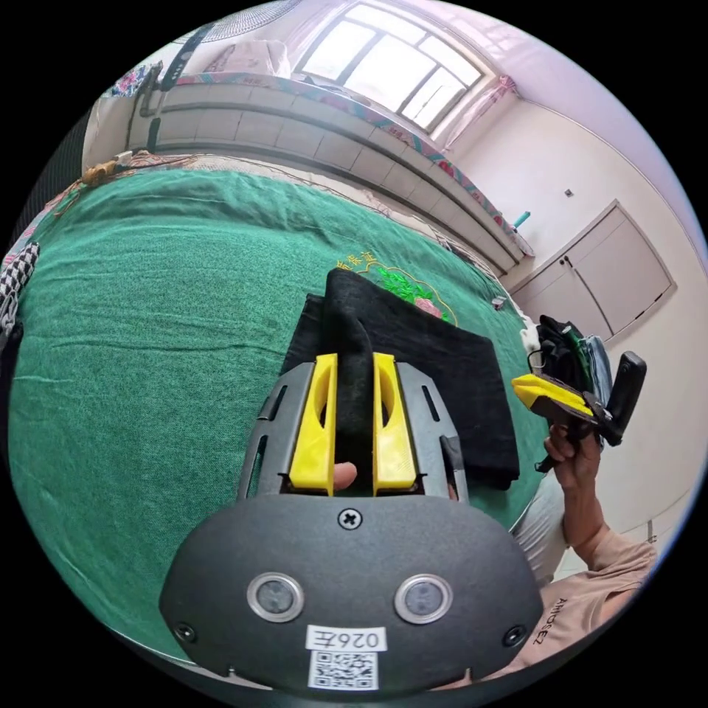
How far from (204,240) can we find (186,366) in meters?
0.185

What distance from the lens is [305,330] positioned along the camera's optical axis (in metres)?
0.208

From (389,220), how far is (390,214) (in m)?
0.121

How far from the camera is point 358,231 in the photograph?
373 millimetres

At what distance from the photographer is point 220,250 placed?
8.09 inches

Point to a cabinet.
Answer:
(613, 272)

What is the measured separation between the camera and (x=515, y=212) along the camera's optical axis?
5.725 ft

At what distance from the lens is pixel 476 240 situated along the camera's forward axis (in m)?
1.543

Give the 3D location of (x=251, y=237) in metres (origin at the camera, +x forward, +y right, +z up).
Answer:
(0.247, -0.152, 0.176)

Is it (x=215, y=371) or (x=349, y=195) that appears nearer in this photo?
(x=215, y=371)

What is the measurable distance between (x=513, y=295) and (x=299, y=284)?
2.686 meters

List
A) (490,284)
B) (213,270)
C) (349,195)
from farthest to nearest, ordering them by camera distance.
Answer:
(490,284) > (349,195) > (213,270)

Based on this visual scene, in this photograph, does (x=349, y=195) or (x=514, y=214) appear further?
(x=514, y=214)

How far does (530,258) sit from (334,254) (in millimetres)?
2682

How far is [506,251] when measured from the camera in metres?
1.695

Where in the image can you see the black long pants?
(442, 361)

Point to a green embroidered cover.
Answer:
(147, 332)

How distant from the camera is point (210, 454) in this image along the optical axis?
4.74 inches

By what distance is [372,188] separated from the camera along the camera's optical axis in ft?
3.388

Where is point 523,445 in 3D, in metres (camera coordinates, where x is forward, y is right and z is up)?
(0.342, 0.369, -0.189)
